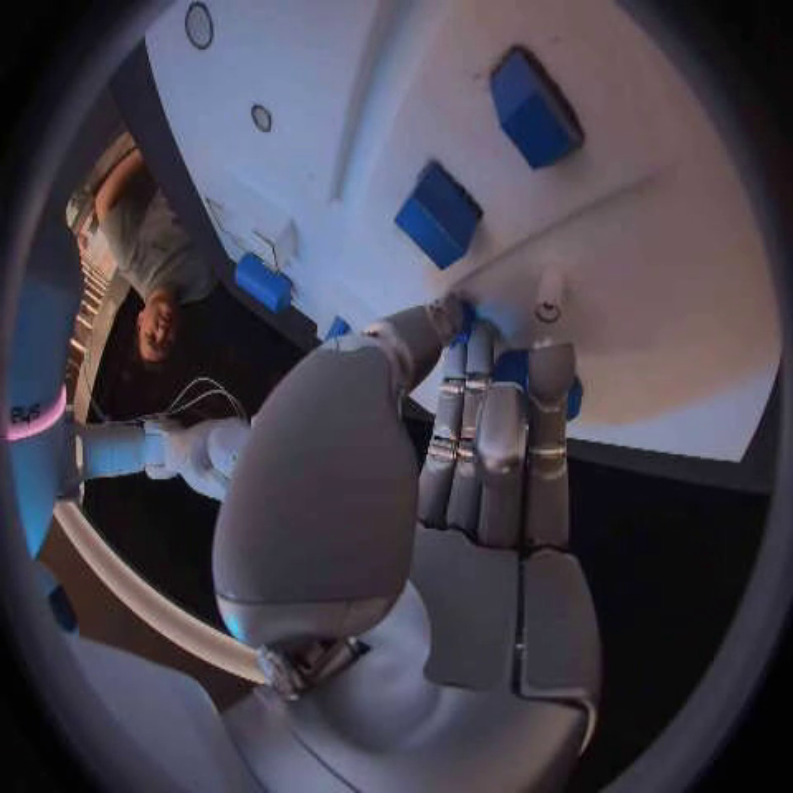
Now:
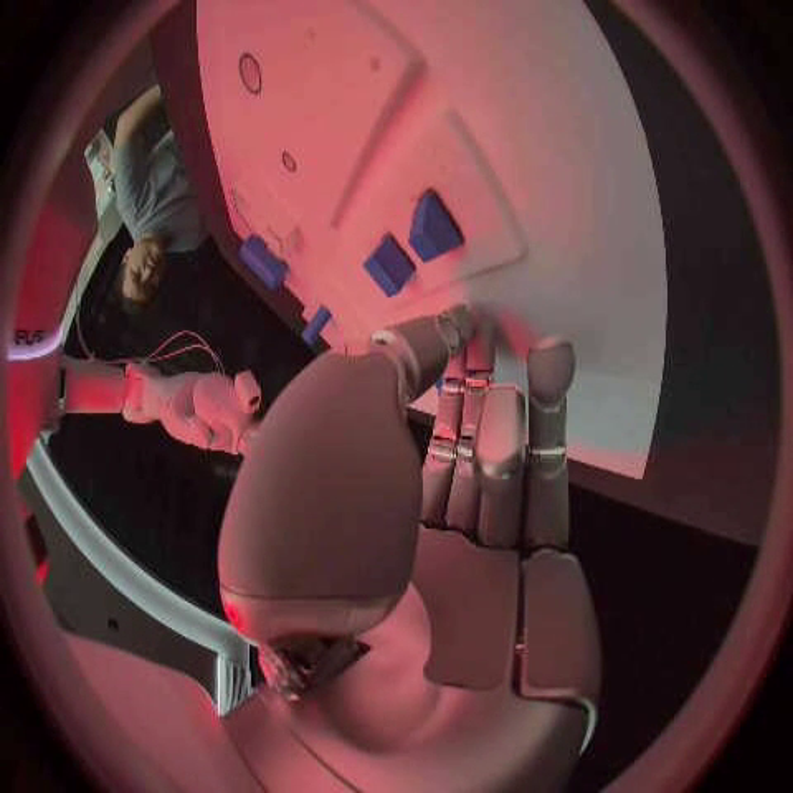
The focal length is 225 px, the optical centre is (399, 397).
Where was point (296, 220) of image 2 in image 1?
[286, 210]
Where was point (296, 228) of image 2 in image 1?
[290, 223]
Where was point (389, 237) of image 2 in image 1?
[434, 167]
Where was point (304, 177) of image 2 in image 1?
[284, 132]
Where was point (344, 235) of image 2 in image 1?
[353, 202]
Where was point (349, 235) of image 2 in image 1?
[361, 199]
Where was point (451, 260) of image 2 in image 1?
[551, 184]
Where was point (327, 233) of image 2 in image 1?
[330, 212]
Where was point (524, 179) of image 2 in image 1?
out of view
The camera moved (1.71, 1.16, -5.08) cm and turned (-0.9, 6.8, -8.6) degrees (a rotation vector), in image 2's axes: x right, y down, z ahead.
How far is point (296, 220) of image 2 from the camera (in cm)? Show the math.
Match in image 1: (286, 210)
Lens distortion: too large to triangulate
Depth ~ 15.5 cm
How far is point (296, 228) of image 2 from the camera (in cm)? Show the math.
Match in image 1: (290, 223)
Lens distortion: too large to triangulate
Depth ~ 16.2 cm
